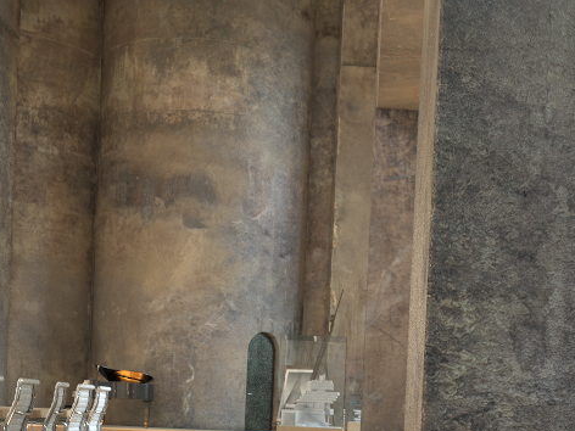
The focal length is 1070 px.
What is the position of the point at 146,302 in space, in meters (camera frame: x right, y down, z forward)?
(-3.14, 1.95, 24.41)

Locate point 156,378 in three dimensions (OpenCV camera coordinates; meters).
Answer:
(-2.93, 3.59, 23.99)

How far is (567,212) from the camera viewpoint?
283cm

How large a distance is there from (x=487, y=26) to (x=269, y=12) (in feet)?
76.1

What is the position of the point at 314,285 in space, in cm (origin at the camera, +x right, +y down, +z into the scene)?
(65, 167, 2605)

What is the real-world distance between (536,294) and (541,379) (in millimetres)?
226

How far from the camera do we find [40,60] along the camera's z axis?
1019 inches

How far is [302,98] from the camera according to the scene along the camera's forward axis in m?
26.3

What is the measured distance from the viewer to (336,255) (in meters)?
17.6

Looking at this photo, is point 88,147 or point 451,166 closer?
point 451,166

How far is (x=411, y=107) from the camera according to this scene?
10743mm

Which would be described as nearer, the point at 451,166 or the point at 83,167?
the point at 451,166

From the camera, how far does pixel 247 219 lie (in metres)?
24.8

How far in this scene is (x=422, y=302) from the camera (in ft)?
10.0

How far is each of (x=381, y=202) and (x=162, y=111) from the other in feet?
49.2

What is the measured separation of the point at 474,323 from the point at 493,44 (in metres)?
0.73

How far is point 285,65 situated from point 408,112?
15.3 meters

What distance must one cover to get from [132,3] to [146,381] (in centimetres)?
866

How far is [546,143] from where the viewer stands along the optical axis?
2.87 meters

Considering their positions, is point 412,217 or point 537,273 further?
point 412,217

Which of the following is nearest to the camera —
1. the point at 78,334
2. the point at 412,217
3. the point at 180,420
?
the point at 412,217

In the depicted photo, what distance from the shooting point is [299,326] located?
25646 millimetres

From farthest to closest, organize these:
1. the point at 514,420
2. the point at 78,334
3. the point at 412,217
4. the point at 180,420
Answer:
the point at 78,334 → the point at 180,420 → the point at 412,217 → the point at 514,420
